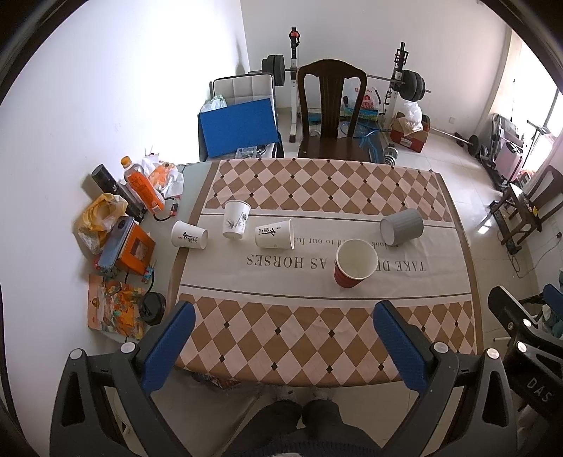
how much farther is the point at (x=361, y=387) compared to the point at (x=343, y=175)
Something like 19.5 centimetres.

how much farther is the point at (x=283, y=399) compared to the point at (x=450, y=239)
Something like 31.8 centimetres.

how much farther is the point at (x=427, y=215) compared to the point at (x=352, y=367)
Something like 18.8 centimetres.

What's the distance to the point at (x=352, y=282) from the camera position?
Looks like 43.4 centimetres.

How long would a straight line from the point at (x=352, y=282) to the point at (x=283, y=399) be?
The distance is about 83.6 centimetres.

